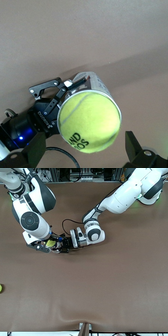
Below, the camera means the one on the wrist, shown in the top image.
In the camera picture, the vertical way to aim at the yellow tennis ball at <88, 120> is up.
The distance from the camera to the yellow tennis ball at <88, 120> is 6 inches.
